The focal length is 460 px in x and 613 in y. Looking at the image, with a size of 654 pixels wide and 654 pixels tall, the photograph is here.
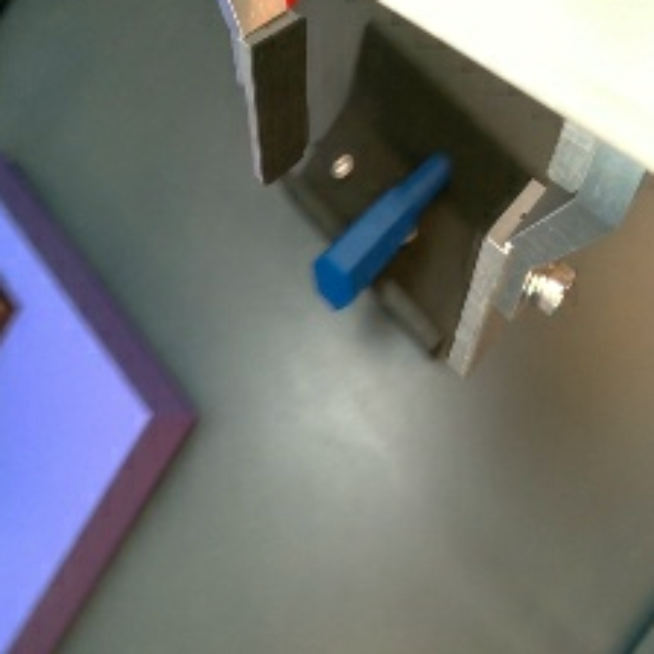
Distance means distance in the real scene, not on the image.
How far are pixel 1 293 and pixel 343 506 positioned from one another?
22.3 cm

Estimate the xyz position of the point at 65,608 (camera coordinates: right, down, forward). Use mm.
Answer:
(-162, 131, 283)

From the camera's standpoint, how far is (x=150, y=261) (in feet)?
1.038

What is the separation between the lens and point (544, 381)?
0.251 metres

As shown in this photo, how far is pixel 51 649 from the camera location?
296mm

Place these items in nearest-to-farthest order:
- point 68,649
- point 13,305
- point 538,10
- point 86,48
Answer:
point 538,10 → point 13,305 → point 68,649 → point 86,48

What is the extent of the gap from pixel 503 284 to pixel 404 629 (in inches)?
7.82

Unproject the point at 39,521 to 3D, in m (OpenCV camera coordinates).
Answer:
(-0.159, 0.081, 0.252)

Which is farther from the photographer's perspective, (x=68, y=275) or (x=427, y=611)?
(x=68, y=275)

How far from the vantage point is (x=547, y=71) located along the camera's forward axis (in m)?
0.070

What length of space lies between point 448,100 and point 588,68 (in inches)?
7.41

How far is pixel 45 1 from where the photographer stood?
0.364 meters

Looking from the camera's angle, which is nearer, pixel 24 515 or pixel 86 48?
pixel 24 515

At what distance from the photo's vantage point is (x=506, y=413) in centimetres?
25.3

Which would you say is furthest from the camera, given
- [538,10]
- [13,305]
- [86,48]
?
[86,48]

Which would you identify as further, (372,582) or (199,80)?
(199,80)

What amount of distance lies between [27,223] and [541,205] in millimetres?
310

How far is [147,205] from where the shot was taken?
0.322 meters

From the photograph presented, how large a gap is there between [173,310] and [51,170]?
0.136m

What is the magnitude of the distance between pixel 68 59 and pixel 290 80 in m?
0.290

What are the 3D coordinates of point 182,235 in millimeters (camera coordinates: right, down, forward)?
(-98, -47, 313)

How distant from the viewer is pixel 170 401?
277 mm

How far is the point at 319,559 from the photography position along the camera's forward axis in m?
0.268
